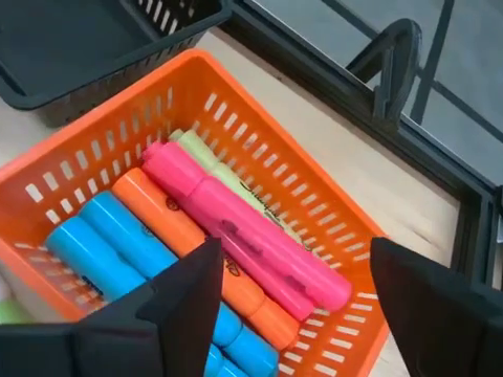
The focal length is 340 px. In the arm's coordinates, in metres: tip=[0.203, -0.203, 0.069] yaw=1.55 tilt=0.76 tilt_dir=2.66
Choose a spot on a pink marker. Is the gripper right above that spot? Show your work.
Pink marker: at (241, 230)
Going straight down, the gripper lands at: (230, 265)
Gap right in the picture ≈ 0.003 m
Gap up in the picture ≈ 0.016 m
Picture right, in the arm's axes = (cos(yaw), sin(yaw)) = (cos(1.55), sin(1.55)) = (0.021, 1.000)
Picture up, in the arm's axes = (-sin(yaw), cos(yaw)) = (-1.000, 0.021)
Move = gap right · picture right + gap up · picture up = 0.003 · (0.021, 1.000) + 0.016 · (-1.000, 0.021) = (-0.016, 0.003) m
Goal = tip + move = (0.203, -0.203) + (-0.016, 0.003) = (0.187, -0.200) m
Distance to move = √((-0.016)² + 0.003²) = 0.016 m
Lined up (within 0.02 m)? 0.016 < 0.02, so yes
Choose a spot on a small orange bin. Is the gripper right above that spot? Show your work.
Small orange bin: at (348, 226)
Going straight down, the gripper lands at: (230, 265)
Gap right in the picture ≈ 0.054 m
Gap up in the picture ≈ 0.020 m
Picture right, in the arm's axes = (cos(yaw), sin(yaw)) = (cos(1.55), sin(1.55)) = (0.021, 1.000)
Picture up, in the arm's axes = (-sin(yaw), cos(yaw)) = (-1.000, 0.021)
Move = gap right · picture right + gap up · picture up = 0.054 · (0.021, 1.000) + 0.020 · (-1.000, 0.021) = (-0.019, 0.054) m
Goal = tip + move = (0.203, -0.203) + (-0.019, 0.054) = (0.184, -0.149) m
Distance to move = √((-0.019)² + 0.054²) = 0.057 m
Lined up (within 0.02 m)? 0.057 ≥ 0.02, so no
